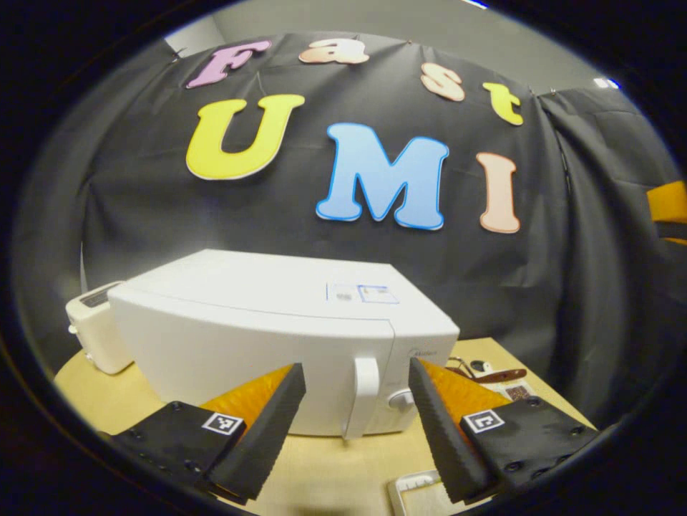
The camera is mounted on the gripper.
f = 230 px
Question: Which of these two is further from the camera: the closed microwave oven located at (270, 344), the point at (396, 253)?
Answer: The point at (396, 253), it's more distant.

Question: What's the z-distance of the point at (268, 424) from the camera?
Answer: It's about 2.9 inches away.

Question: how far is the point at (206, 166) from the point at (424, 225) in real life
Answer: Best guess: 24.9 inches.

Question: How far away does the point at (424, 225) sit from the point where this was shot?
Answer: Roughly 23.7 inches from the viewpoint.

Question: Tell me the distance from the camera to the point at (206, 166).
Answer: I'd say 19.4 inches.

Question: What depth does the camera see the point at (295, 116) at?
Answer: I'd estimate 20.5 inches.

